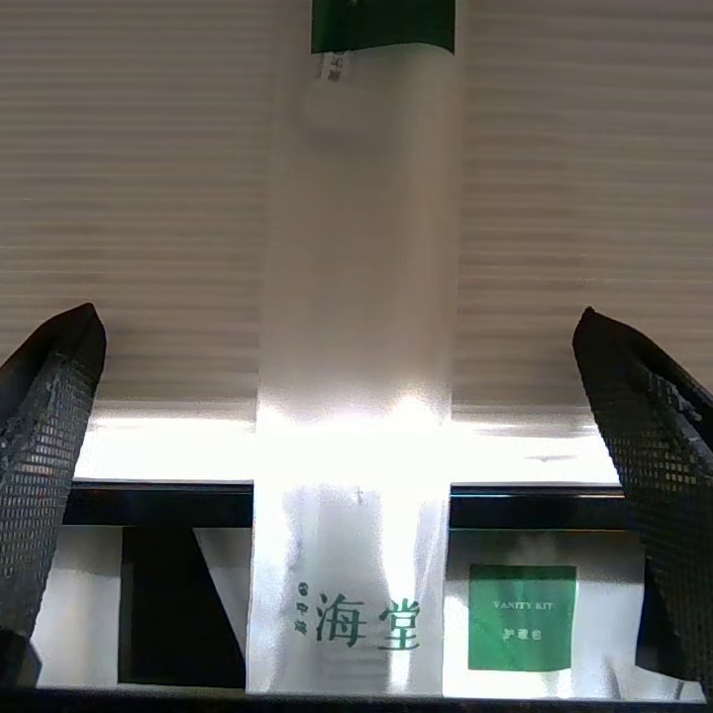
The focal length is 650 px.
Query: How wide is the green vanity kit label, for grasping purposes?
Result: 2.8 centimetres
Query: Estimate, in the real 3D scene, the distance from the long slim packet to the green vanity kit label.
Result: 9.6 centimetres
Query: Which sits closer to the camera, the long slim packet or the green vanity kit label, in this frame?
Result: the long slim packet
